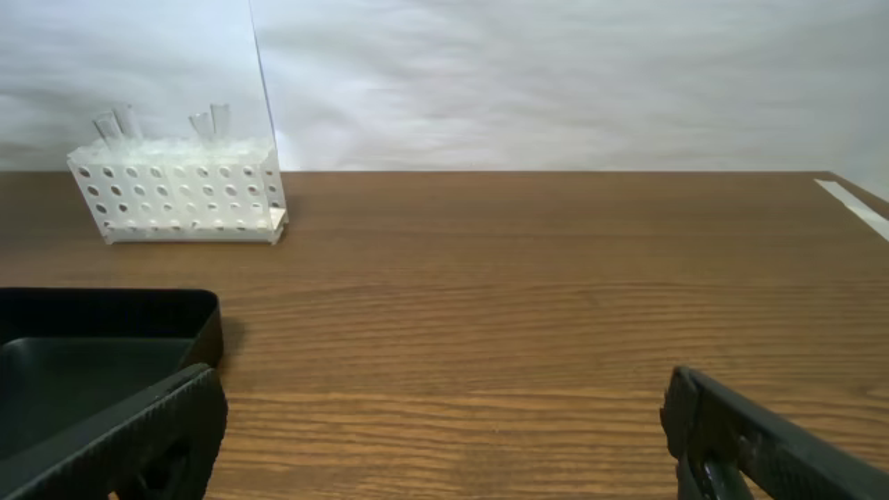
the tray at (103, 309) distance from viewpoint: 34 cm
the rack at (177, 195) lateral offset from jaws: left 27 cm
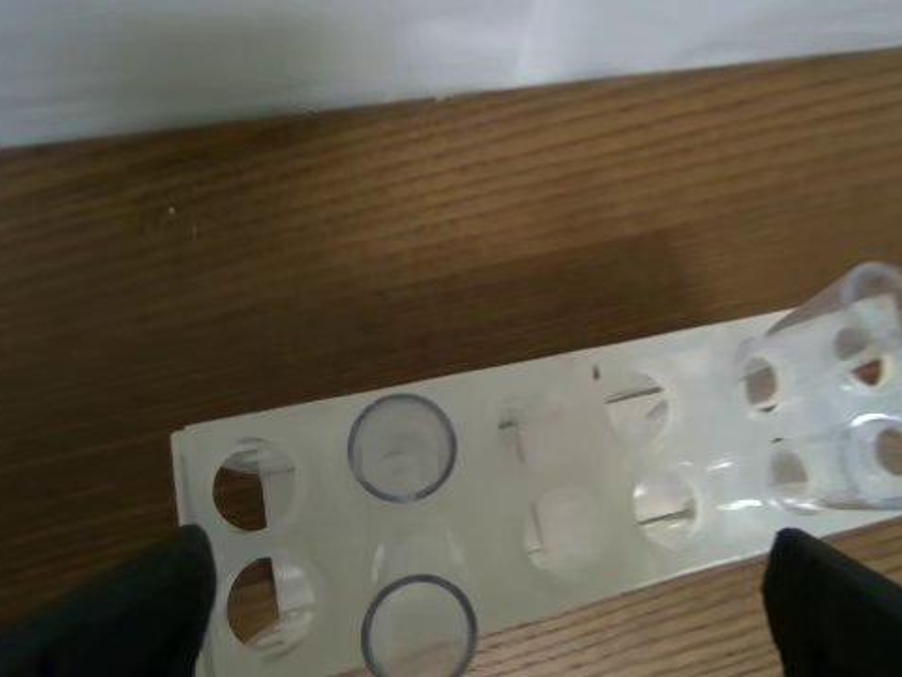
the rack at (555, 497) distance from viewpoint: 14 cm
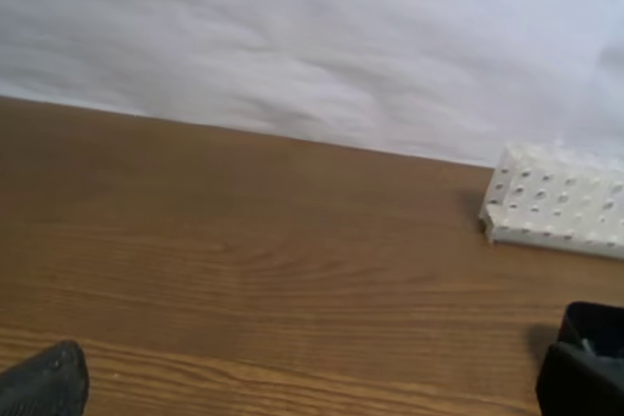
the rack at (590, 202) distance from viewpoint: 45 cm
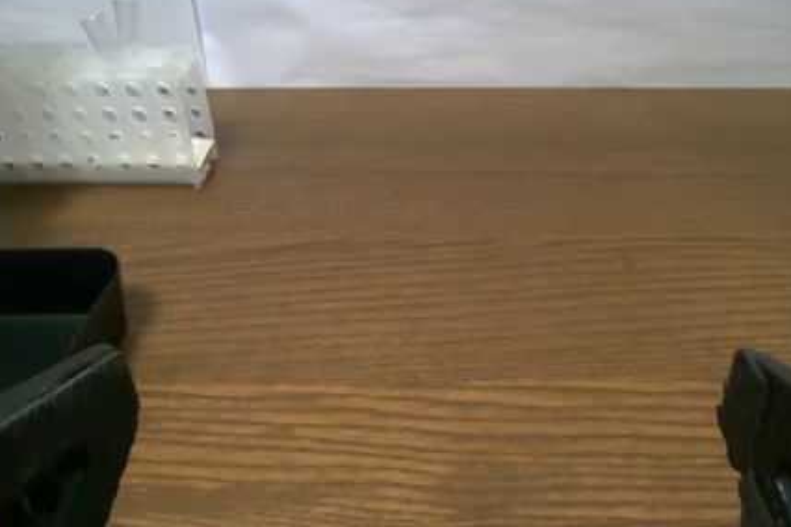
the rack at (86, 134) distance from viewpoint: 45 cm
